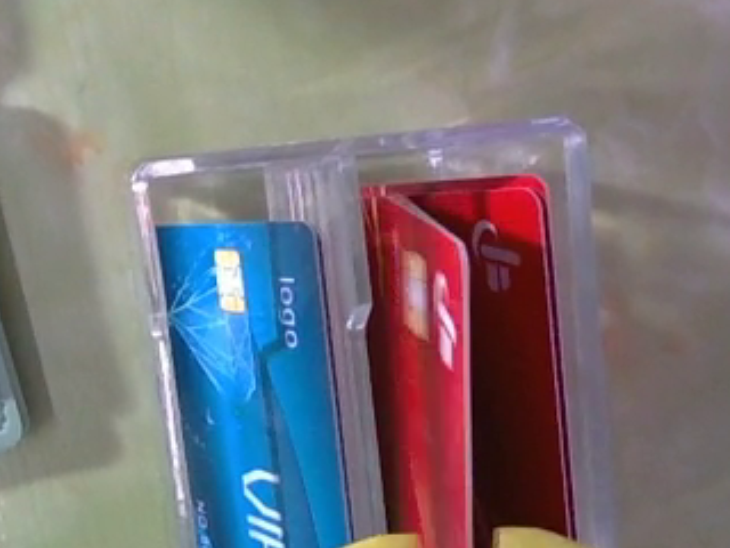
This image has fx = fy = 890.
Prompt: is the blue-teal plastic card located at (x=249, y=387) further away than 20 cm from cam
Response: Nope.

Prompt: i need the depth for point (x=432, y=85)
Use centimetres. Digits only.
Response: 17.8

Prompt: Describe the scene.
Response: A clear plastic holder with two compartments sits on a greenish-grey surface. The left compartment has a blue card with a gold chip, and the right one has red cards, one of them leaning away from the one behind it. Yellow tips, probably the gripper's, show at the bottom edge.

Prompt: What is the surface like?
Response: It is a dull, greenish-grey surface with a slight sheen and some faint orange marks.

Prompt: What depth would a depth sensor at the camera report for the tilted red-orange plastic card located at (x=425, y=339)? Use centimetres. Digits only.
Response: 12.5

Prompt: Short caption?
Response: Plastic cards in a clear holder

Prompt: Is point (x=655, y=37) nearer the camera than point (x=512, y=350), or is it the reverse?
Response: point (x=512, y=350)

